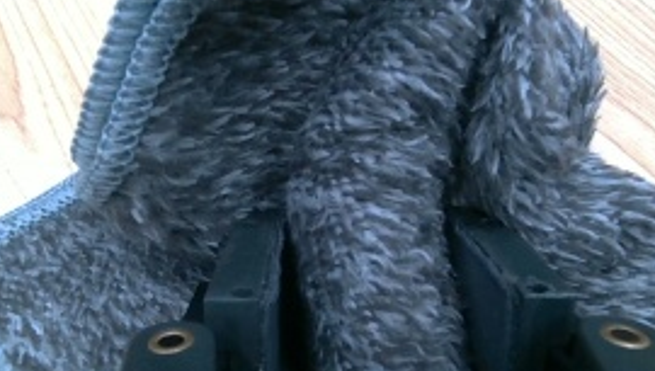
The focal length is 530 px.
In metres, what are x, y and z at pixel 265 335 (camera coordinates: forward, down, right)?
(0.071, 0.020, -0.008)

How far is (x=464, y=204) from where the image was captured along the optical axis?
96 mm

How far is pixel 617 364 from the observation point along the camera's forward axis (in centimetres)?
6.1

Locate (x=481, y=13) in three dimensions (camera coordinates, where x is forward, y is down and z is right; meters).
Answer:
(0.085, -0.027, 0.024)

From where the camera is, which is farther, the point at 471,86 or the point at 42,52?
the point at 42,52

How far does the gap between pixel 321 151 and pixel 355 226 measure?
0.047 feet

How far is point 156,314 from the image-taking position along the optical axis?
0.094 meters

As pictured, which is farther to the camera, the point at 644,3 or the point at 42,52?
the point at 644,3

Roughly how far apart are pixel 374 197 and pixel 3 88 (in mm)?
106

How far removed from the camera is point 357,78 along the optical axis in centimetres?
8.7

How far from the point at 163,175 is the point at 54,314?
0.110 feet

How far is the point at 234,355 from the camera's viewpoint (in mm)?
70

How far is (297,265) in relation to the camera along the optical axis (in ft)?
0.290

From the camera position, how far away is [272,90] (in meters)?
0.091

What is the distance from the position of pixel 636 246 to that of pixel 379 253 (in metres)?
0.055

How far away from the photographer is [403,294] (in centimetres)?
8.1

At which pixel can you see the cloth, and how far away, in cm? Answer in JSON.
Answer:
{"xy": [352, 105], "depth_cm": 8.7}
